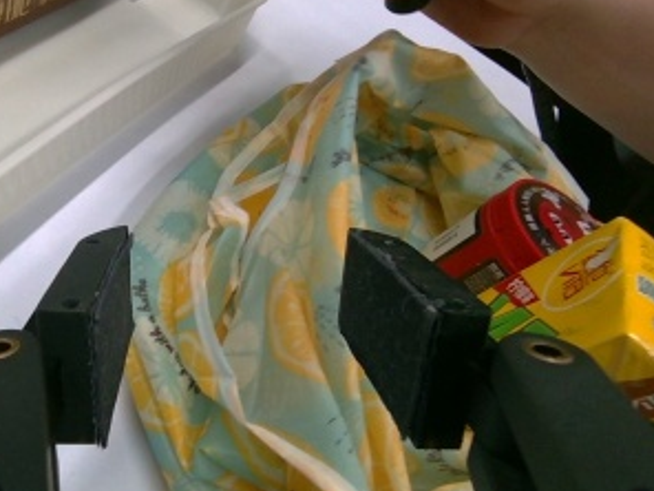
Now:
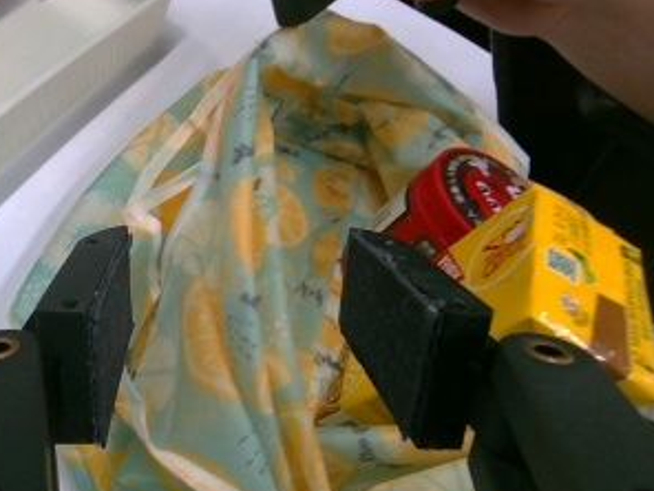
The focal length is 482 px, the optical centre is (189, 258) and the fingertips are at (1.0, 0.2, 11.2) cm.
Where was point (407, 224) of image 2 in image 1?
[475, 246]
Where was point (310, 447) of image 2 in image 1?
[391, 437]
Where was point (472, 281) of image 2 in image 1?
[549, 302]
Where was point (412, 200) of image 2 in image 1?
[482, 223]
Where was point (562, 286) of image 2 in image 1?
[653, 310]
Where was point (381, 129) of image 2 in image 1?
[448, 156]
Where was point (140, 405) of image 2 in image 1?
[231, 379]
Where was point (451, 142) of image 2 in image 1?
[519, 175]
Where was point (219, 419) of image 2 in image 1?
[307, 400]
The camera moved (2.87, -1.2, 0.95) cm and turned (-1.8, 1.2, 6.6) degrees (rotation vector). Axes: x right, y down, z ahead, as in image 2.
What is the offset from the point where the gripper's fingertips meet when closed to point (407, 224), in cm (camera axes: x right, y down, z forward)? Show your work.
Same point in image 1: (475, 246)
Lens distortion: small
With the camera's turn undone = (475, 246) rotated by (1.8, -1.2, -6.6) degrees = (458, 199)
Disparity in x = 458 − 407 = 51 px
Pixels from centre = 458 − 189 = 269 px
Depth = (focal length × move right − pixels from centre × move ahead) / disparity = (482 × 2.87 − 269 × 0.95) / 51 = (1383.34 − 255.55) / 51 = 1127.79 / 51 = 22.1 cm
Right of the camera = (x − centre x) × depth / focal length = (407 − 189) × 22.1 / 482 = 10.0 cm
Down from the camera = (y − centre y) × depth / focal length = (224 − 258) × 22.1 / 482 = -1.6 cm
Offset = (right, down, depth) − fingertips = (10.0, -1.6, 22.1) − (1.0, 0.2, 11.2) = (9.0, -1.8, 10.9) cm
If I closed now, would that point be between the fingertips? no
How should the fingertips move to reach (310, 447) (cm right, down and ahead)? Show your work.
Same point in image 1: (391, 437)
Lens distortion: small
With the camera's turn undone = (391, 437) rotated by (1.8, -1.2, -6.6) degrees = (395, 395)
Disparity in x = 395 − 310 = 85 px
Pixels from centre = 395 − 189 = 206 px
Depth = (focal length × move right − pixels from centre × move ahead) / disparity = (482 × 2.87 − 206 × 0.95) / 85 = (1383.34 − 195.7) / 85 = 1187.64 / 85 = 14.0 cm
Right of the camera = (x − centre x) × depth / focal length = (310 − 189) × 14.0 / 482 = 3.5 cm
Down from the camera = (y − centre y) × depth / focal length = (447 − 258) × 14.0 / 482 = 5.5 cm
Offset = (right, down, depth) − fingertips = (3.5, 5.5, 14.0) − (1.0, 0.2, 11.2) = (2.5, 5.3, 2.8) cm
If I closed now, would that point be between the fingertips? no
